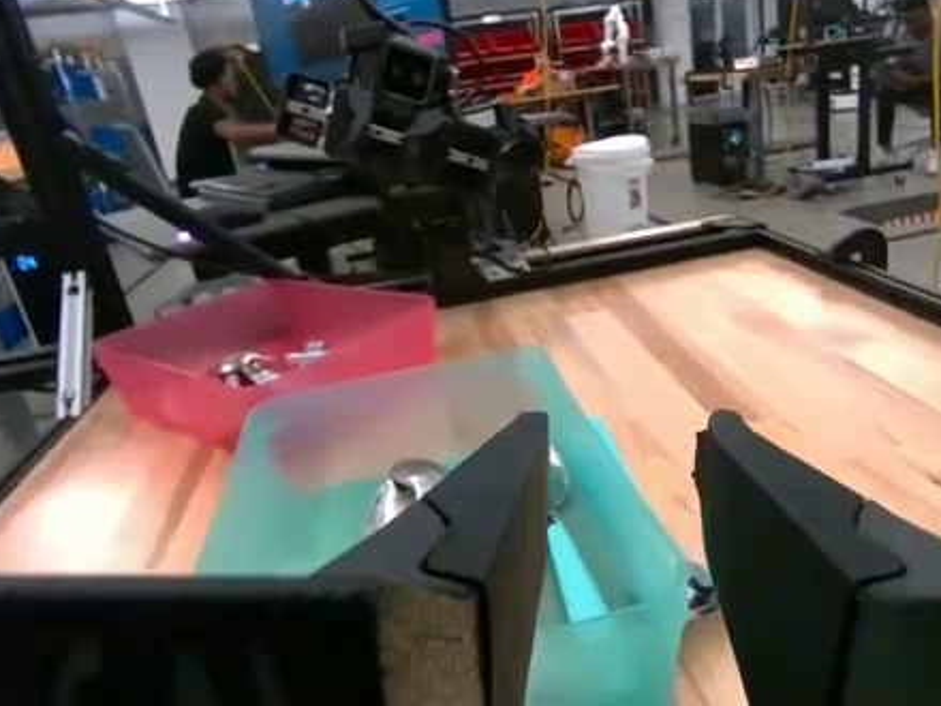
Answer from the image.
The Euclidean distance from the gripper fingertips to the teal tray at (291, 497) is 35.4cm.
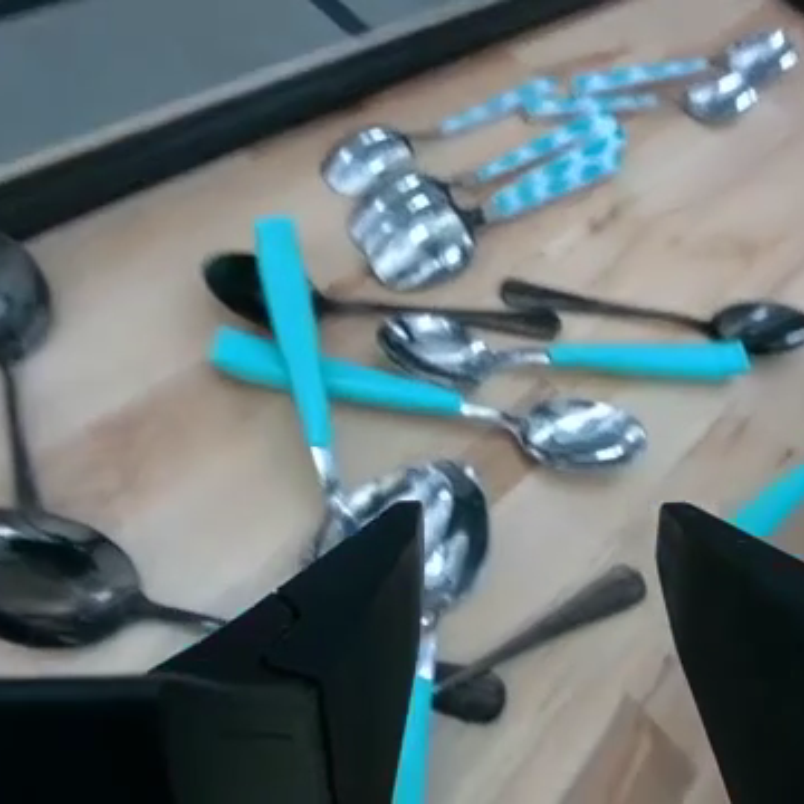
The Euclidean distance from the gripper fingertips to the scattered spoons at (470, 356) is 22.8cm.
